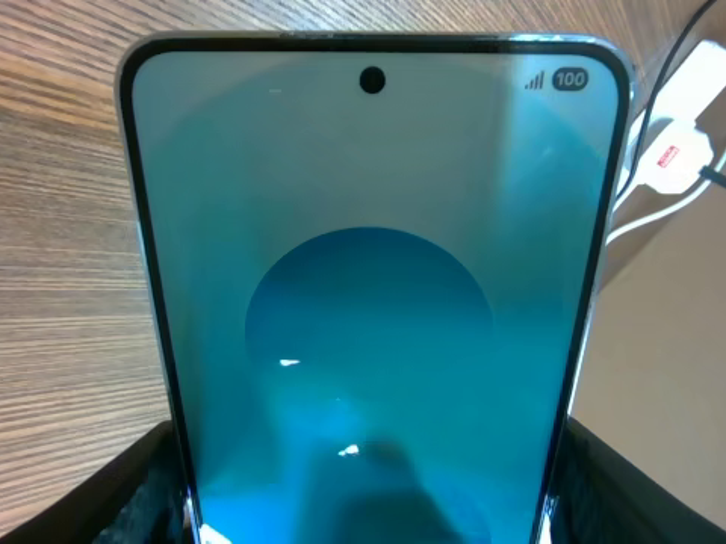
lens-to-pixel [445, 88] distance (meters): 0.06
the phone at pixel [368, 302] depth estimate (meters): 0.08
lens-to-pixel [573, 475] distance (meters): 0.07
which nearer the socket at pixel [684, 124] vs pixel [720, 144]: socket at pixel [684, 124]
Euclidean the phone at pixel [368, 302]–the socket at pixel [684, 124] (meters): 0.39
distance from camera to pixel [43, 454] (meters): 0.23
